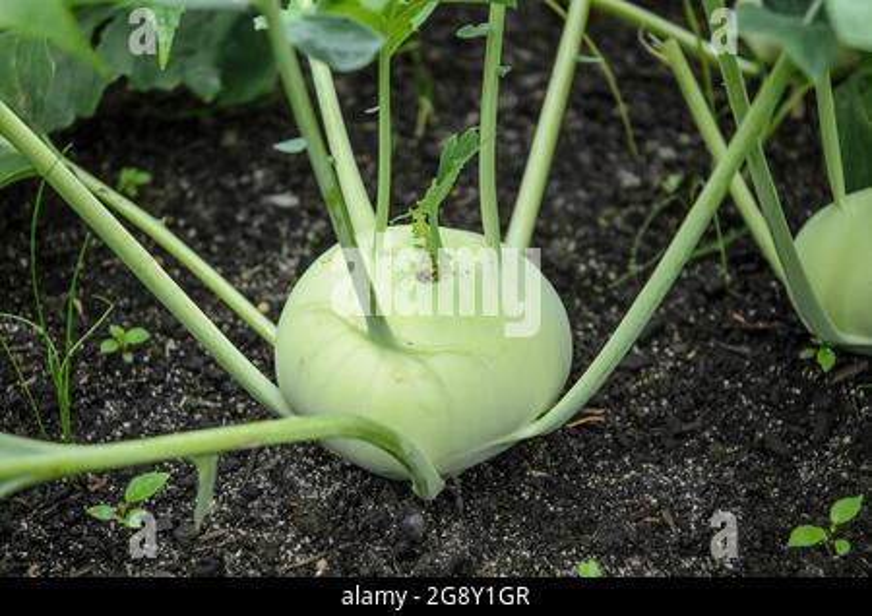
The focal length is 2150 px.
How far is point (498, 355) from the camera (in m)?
0.694
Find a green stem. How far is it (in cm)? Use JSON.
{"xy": [669, 260], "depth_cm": 67.0}
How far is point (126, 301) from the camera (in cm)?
85.1
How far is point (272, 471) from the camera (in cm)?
76.0
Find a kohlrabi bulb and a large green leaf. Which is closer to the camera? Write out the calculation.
Kohlrabi bulb: pixel (431, 355), depth ≈ 68.5 cm
Large green leaf: pixel (198, 59), depth ≈ 87.8 cm
Comparison: 68.5 < 87.8
Closer to the camera: kohlrabi bulb
